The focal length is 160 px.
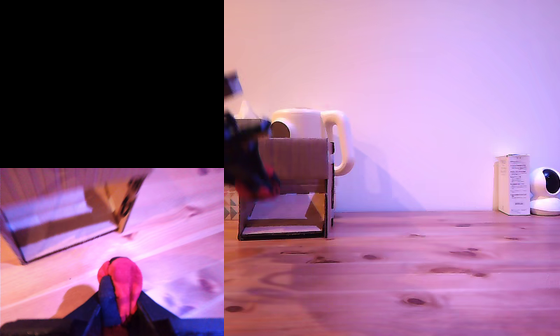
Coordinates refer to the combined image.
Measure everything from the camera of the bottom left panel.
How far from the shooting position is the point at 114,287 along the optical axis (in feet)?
0.299

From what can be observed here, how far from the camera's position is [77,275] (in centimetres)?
21.4

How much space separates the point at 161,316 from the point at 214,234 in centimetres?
27.6

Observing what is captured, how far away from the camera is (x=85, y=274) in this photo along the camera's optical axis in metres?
0.216

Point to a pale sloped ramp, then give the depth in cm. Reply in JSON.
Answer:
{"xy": [52, 227], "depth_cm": 21.1}

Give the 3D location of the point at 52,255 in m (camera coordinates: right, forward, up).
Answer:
(-0.084, 0.219, -0.003)

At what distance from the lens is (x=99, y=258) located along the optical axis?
9.06 inches

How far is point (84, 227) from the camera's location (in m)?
0.229

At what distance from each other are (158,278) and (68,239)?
141 millimetres

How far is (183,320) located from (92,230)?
196mm

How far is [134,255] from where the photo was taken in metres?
0.242

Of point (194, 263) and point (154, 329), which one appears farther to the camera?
point (194, 263)

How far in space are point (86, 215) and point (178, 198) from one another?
0.197 metres

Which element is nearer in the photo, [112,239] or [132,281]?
[132,281]

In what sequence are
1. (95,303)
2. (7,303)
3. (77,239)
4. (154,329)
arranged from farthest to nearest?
1. (77,239)
2. (7,303)
3. (95,303)
4. (154,329)

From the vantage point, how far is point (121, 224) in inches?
9.45

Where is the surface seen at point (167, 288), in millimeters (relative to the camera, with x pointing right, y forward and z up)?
(78, 229, -51)

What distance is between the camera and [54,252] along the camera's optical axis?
0.218 meters
